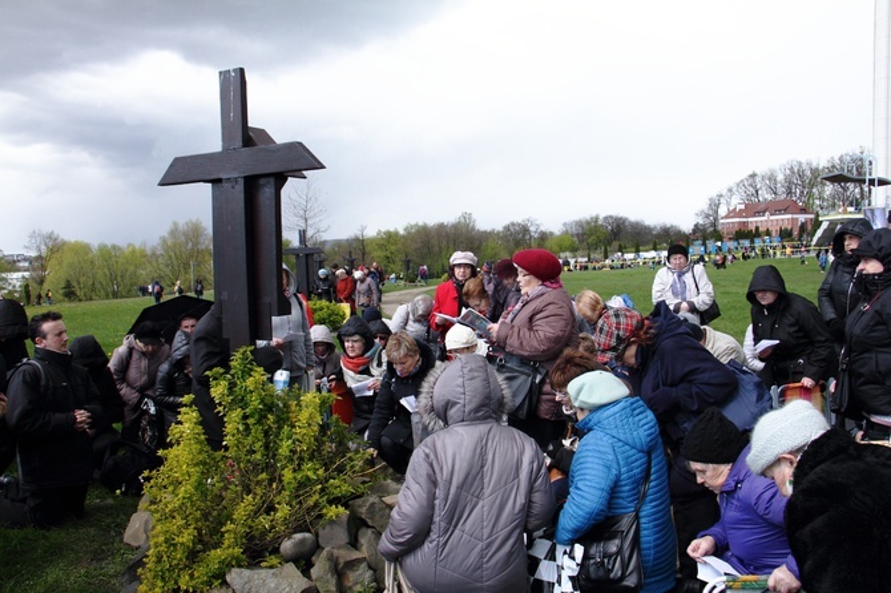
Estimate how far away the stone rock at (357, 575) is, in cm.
363.5
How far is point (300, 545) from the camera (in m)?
3.64
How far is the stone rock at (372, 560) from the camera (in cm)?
379.0
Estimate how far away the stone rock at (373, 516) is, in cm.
391.8
